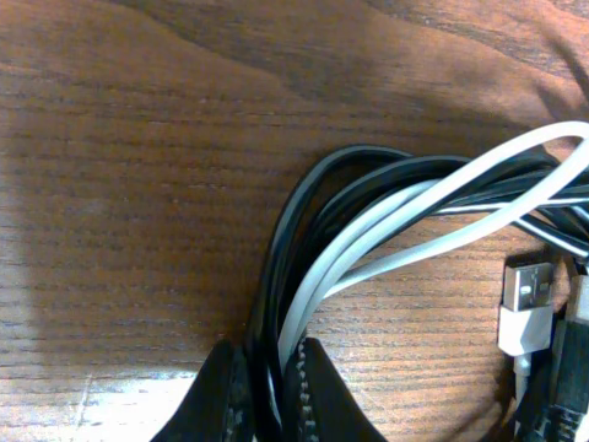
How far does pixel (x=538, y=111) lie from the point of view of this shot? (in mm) Roughly 105 millimeters from the viewpoint.
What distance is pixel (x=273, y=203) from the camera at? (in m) Roughly 0.092 meters from the viewpoint.
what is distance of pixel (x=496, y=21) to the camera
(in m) I'd estimate 0.097 meters.
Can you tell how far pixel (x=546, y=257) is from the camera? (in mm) Estimated at 117 millimeters.
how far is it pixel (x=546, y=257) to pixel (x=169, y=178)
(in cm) ~10.5 centimeters
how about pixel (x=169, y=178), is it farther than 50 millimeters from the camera yes
